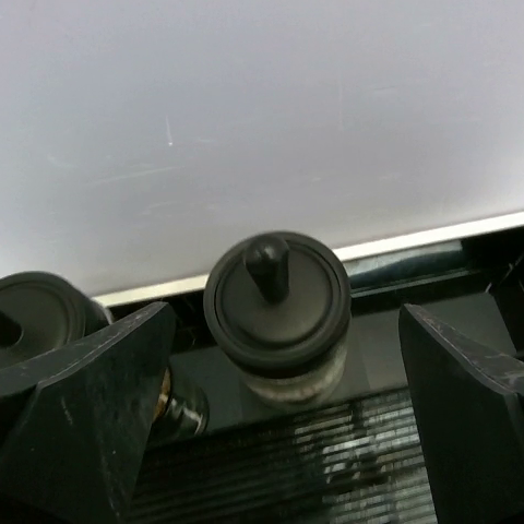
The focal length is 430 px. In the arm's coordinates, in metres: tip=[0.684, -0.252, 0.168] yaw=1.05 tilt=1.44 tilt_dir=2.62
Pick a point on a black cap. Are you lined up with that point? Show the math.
Black cap: pixel (277, 300)
Spot straight below the gripper: (288, 340)
Gap right in the image ≈ -0.003 m
Gap up in the image ≈ 0.014 m
Image right, in the arm's axes = (cos(yaw), sin(yaw)) = (cos(1.05), sin(1.05)) = (0.498, 0.867)
Image up, in the arm's axes = (-sin(yaw), cos(yaw)) = (-0.867, 0.498)
Move = gap right × image right + gap up × image up = -0.003 × (0.498, 0.867) + 0.014 × (-0.867, 0.498) = (-0.014, 0.004) m
Goal = tip + move = (0.684, -0.252) + (-0.014, 0.004) = (0.670, -0.248) m
Length of the move = √((-0.014)² + 0.004²) = 0.015 m
Lined up (within 0.02 m)? 0.015 < 0.02, so yes
